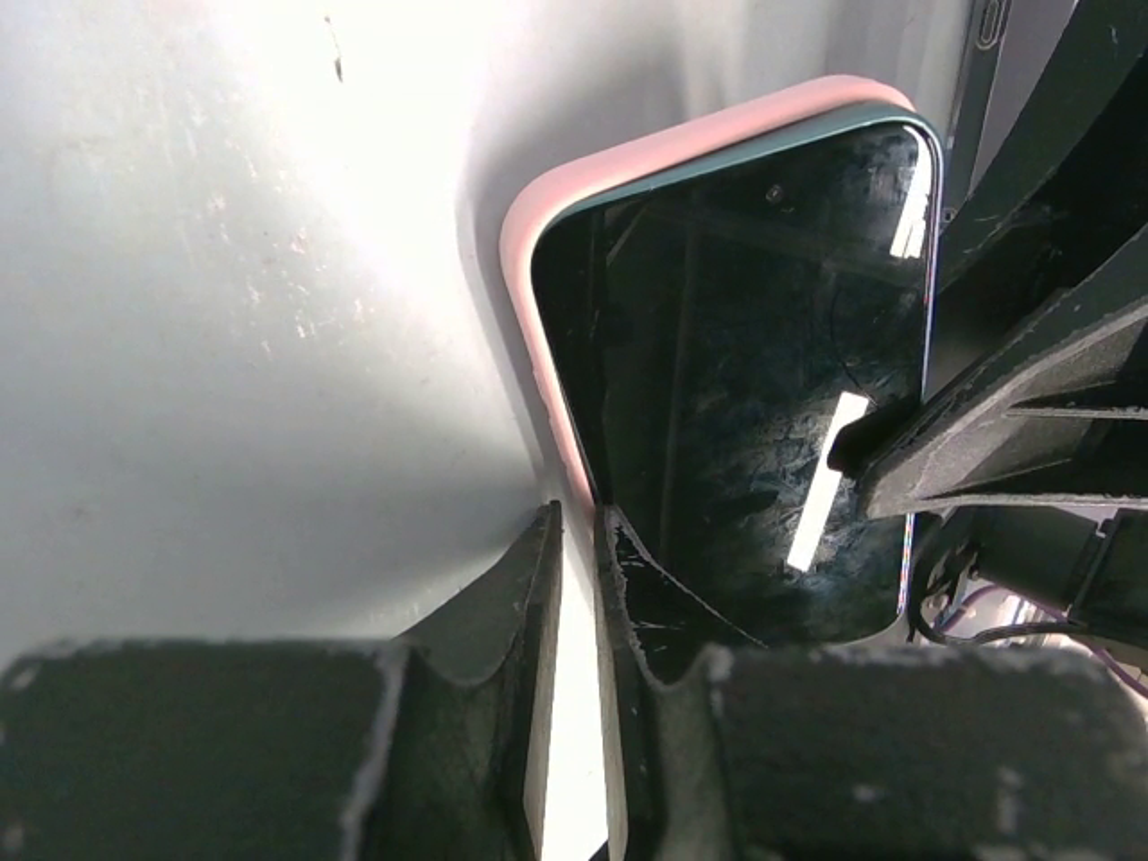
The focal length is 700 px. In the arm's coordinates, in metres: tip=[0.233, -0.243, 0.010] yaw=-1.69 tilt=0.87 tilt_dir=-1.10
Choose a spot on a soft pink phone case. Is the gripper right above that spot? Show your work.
Soft pink phone case: pixel (643, 156)
Going straight down, the gripper lands at: (548, 506)
Error right in the picture ≈ 0.005 m
Error up in the picture ≈ 0.072 m
Picture right, in the arm's axes = (cos(yaw), sin(yaw)) = (cos(-1.69), sin(-1.69)) = (-0.119, -0.993)
Picture up, in the arm's axes = (-sin(yaw), cos(yaw)) = (0.993, -0.119)
Move = error right * picture right + error up * picture up = 0.005 * (-0.119, -0.993) + 0.072 * (0.993, -0.119) = (0.071, -0.014) m
Goal = tip + move = (0.233, -0.243) + (0.071, -0.014) = (0.304, -0.257) m
Distance to move = sqrt(0.071^2 + (-0.014)^2) = 0.072 m
Lined up (within 0.02 m)? 0.072 >= 0.02, so no
